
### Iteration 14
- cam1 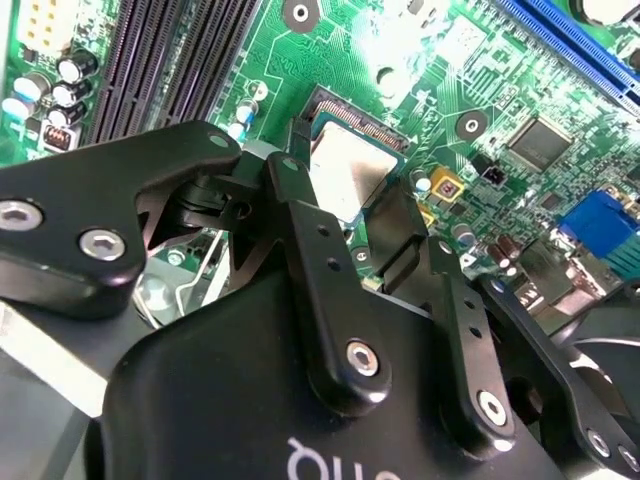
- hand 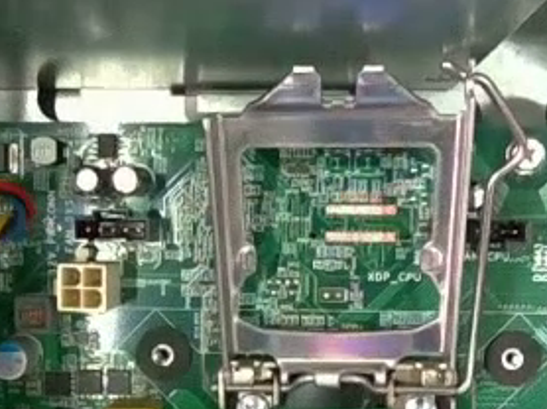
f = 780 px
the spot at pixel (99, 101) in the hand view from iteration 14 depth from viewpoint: 176mm.

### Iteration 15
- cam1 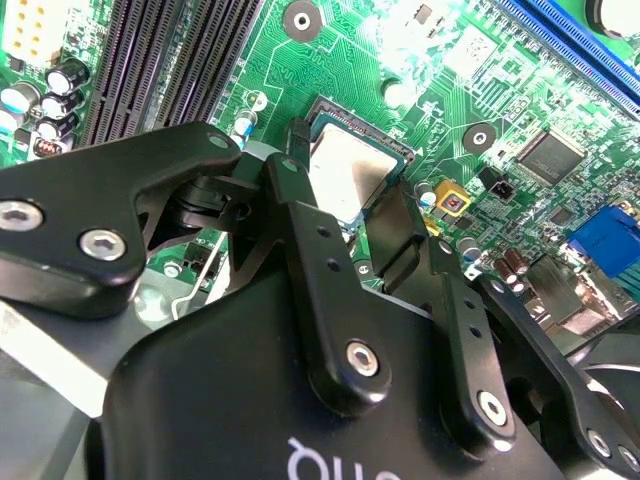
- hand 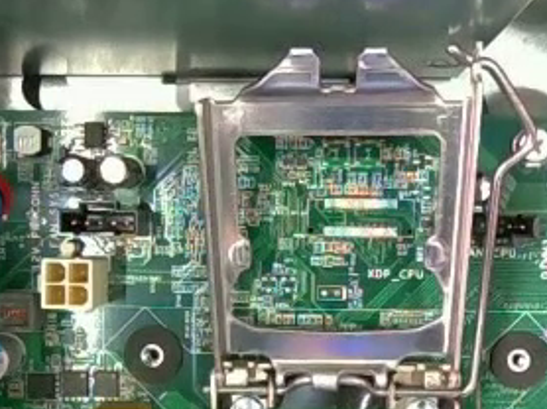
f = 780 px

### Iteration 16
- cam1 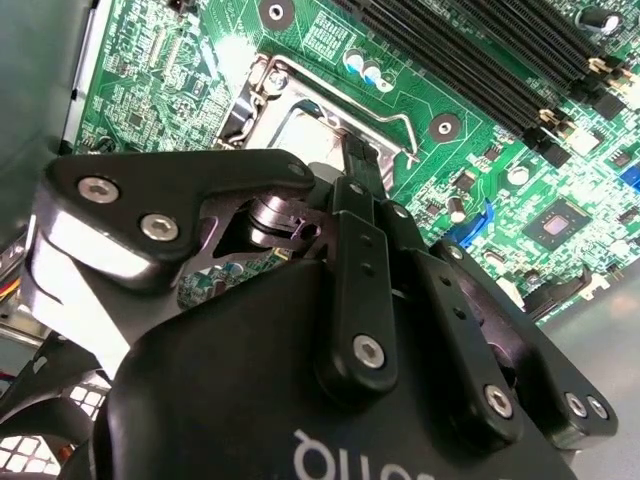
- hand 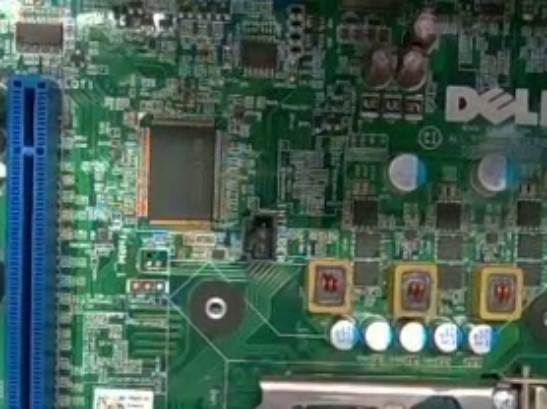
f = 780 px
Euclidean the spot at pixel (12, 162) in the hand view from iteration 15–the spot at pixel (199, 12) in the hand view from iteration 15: 62mm.
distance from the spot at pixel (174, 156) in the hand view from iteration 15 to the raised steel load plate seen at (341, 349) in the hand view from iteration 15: 51mm.
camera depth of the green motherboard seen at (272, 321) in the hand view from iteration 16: 170mm.
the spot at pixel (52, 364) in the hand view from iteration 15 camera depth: 160mm.
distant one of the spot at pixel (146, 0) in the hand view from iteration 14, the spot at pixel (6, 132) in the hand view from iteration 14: The spot at pixel (6, 132) in the hand view from iteration 14.
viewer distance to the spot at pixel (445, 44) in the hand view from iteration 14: 131mm.
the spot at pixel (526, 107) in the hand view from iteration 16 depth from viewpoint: 172mm.
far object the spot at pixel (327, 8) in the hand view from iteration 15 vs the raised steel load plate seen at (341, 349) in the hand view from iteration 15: The raised steel load plate seen at (341, 349) in the hand view from iteration 15.
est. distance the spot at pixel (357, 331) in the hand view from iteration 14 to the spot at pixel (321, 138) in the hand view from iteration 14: 45mm.
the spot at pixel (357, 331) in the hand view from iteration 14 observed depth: 164mm.
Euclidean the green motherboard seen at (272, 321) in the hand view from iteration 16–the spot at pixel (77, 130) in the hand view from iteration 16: 59mm.
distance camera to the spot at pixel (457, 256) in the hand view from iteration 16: 170mm.
